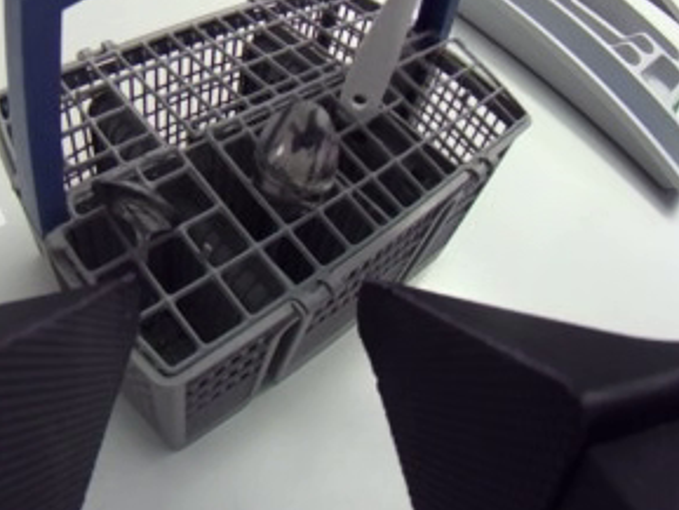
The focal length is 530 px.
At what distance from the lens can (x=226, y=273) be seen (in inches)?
6.48

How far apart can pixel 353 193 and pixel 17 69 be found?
0.124 metres

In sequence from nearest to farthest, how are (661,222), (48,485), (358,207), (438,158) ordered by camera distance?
(48,485) < (358,207) < (438,158) < (661,222)

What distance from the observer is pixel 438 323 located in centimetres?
8.0

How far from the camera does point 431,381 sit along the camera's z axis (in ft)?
0.271

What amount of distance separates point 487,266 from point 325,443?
0.162m

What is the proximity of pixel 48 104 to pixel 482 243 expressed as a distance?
30.1cm

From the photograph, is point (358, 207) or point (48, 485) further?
point (358, 207)

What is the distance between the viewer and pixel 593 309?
0.354 metres

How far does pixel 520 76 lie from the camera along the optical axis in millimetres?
498

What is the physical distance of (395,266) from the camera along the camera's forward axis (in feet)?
0.773

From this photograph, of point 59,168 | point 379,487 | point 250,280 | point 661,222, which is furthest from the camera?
point 661,222

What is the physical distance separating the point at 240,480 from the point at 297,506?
0.030 metres

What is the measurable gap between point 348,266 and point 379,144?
0.211 ft

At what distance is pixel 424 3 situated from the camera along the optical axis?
0.254 m

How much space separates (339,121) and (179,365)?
123mm

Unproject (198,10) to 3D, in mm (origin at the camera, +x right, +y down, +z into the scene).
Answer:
(-126, -223, 439)

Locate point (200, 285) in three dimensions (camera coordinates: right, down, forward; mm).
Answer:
(-41, 10, 157)

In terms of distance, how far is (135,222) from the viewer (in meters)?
0.158

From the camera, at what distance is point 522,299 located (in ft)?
1.131

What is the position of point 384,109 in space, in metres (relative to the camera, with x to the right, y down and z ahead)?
(0.020, -0.062, 0.225)

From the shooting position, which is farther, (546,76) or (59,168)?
(546,76)

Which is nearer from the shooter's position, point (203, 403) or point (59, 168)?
point (59, 168)
